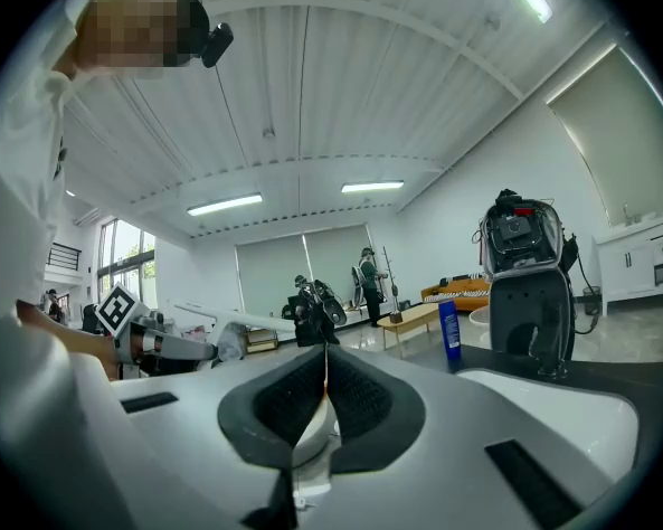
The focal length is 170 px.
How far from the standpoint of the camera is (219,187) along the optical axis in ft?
7.211

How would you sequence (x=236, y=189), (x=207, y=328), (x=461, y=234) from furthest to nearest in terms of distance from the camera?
(x=207, y=328) → (x=461, y=234) → (x=236, y=189)

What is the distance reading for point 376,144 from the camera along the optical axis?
2.152 meters

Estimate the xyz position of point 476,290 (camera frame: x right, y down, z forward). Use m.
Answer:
(2.467, 0.430, 2.356)

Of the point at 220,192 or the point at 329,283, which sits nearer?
the point at 220,192

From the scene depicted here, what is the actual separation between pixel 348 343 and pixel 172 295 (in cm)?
440.3

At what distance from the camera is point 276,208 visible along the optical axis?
11.310 feet

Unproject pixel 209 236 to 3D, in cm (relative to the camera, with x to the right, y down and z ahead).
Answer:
(-311.4, -72.8, 371.7)

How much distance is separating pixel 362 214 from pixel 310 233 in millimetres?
1544

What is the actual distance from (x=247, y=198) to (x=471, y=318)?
312.7 centimetres

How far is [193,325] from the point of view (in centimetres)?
318.0

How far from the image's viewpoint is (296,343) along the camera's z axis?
11.887 feet

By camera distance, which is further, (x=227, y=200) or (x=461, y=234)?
(x=461, y=234)

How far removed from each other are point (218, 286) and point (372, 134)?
14.443ft

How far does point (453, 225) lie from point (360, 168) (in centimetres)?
220.4

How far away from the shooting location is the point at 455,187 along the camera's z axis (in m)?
2.722

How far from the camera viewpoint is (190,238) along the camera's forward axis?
3.515 m

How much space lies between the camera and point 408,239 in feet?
14.575

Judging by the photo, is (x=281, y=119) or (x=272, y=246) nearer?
(x=281, y=119)

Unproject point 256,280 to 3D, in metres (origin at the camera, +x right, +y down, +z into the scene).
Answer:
(-1.841, 0.376, 3.932)

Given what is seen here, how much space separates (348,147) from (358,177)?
0.808 meters

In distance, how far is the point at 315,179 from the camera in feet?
9.007

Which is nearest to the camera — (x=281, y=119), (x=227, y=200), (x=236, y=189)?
(x=281, y=119)
